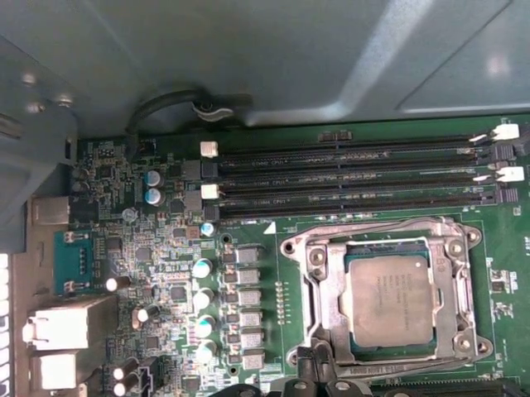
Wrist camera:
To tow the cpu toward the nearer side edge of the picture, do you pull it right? Yes
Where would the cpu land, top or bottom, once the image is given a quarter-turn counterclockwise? Top
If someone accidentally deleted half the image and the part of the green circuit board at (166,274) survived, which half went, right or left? Right
